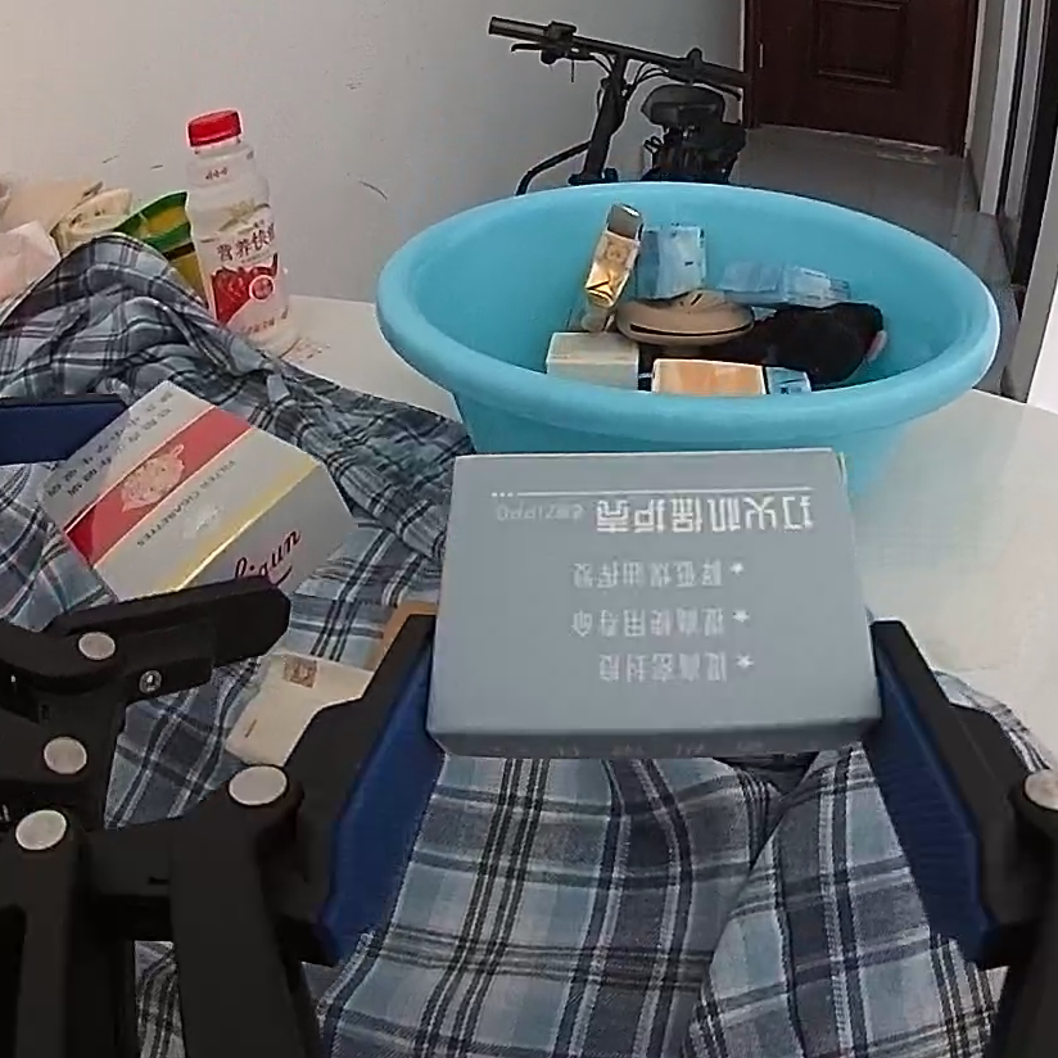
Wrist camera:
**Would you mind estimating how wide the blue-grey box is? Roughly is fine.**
60 millimeters

